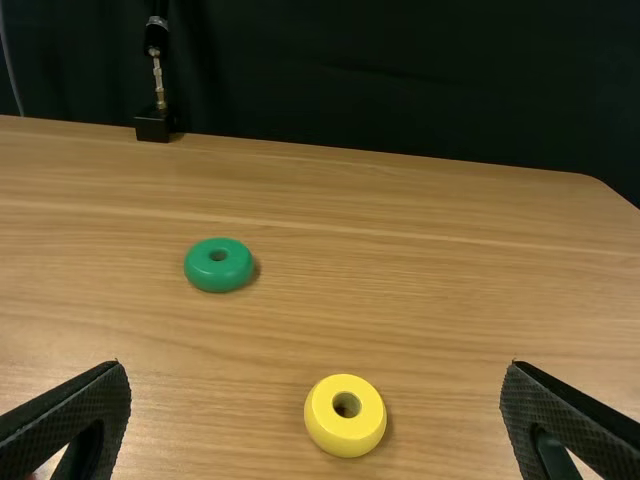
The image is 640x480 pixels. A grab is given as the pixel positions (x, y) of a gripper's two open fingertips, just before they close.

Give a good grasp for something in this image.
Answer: [[288, 404], [399, 442]]

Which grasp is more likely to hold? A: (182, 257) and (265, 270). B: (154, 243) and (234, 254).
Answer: A

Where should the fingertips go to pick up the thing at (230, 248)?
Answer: [[172, 274], [265, 267]]

